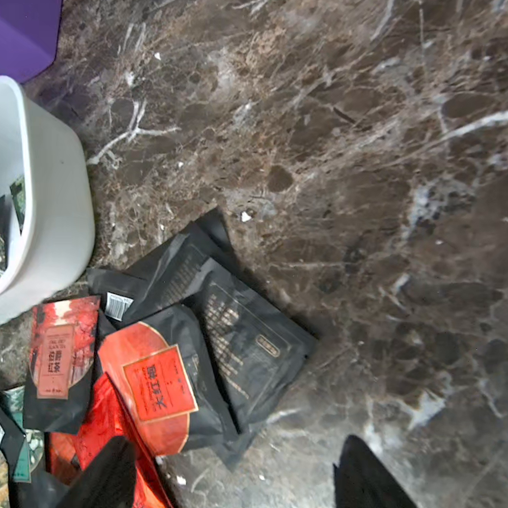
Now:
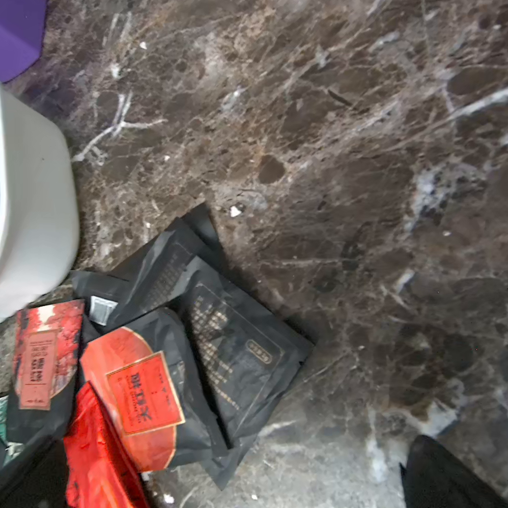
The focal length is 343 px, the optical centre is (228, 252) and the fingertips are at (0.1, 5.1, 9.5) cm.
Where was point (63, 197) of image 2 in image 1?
[81, 199]
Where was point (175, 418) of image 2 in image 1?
[189, 406]
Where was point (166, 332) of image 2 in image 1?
[181, 327]
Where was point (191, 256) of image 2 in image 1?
[205, 258]
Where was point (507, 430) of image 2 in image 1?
[488, 416]
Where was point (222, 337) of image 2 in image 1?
[233, 332]
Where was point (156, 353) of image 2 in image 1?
[172, 347]
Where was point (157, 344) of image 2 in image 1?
[172, 338]
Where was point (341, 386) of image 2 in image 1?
[342, 378]
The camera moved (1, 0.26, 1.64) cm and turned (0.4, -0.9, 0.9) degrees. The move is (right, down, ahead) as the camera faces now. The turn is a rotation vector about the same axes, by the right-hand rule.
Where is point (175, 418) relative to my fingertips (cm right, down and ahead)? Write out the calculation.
Same point in image 1: (189, 406)
Lens distortion: small
Corrected for the turn = (189, 406) rotated by (-0.4, 0.9, -0.9) degrees = (197, 409)
Parallax in x = 197 - 175 = 22 px
Pixels from centre = 197 - 228 = -31 px
Depth = (focal length × move right - pixels from centre × move ahead) / parallax = (343 × 1 - (-31) × 1.64) / 22 = (343 - (-50.84)) / 22 = 393.84 / 22 = 17.9 cm
Right of the camera ≈ -2.8 cm
Down from the camera ≈ 8.1 cm
Offset = (right, down, depth) - fingertips = (-2.8, 8.1, 17.9) - (0.1, 5.1, 9.5) = (-2.9, 3.0, 8.4) cm
Would closing now pinch that exact spot? no
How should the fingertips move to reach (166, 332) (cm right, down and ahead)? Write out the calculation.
Same point in image 1: (181, 327)
Lens distortion: small
Corrected for the turn = (181, 327) rotated by (-0.4, 0.9, -0.9) degrees = (188, 330)
Parallax in x = 188 - 166 = 22 px
Pixels from centre = 188 - 228 = -40 px
Depth = (focal length × move right - pixels from centre × move ahead) / parallax = (343 × 1 - (-40) × 1.64) / 22 = (343 - (-65.6)) / 22 = 408.6 / 22 = 18.6 cm
Right of the camera ≈ -3.4 cm
Down from the camera ≈ 4.1 cm
Offset = (right, down, depth) - fingertips = (-3.4, 4.1, 18.6) - (0.1, 5.1, 9.5) = (-3.5, -1.0, 9.1) cm
Would closing now pinch that exact spot? no
